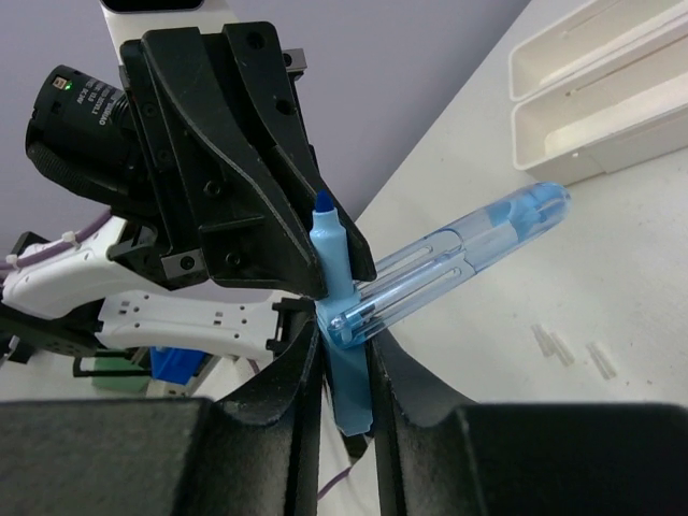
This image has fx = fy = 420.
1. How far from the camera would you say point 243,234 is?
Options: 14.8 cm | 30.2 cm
14.8 cm
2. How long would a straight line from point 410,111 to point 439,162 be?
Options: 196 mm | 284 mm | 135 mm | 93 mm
135 mm
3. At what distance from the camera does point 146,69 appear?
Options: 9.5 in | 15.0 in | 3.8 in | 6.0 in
6.0 in
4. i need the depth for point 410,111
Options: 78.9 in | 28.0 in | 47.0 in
28.0 in
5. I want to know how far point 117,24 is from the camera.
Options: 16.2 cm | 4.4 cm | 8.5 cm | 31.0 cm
16.2 cm
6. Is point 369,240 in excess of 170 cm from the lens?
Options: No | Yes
No
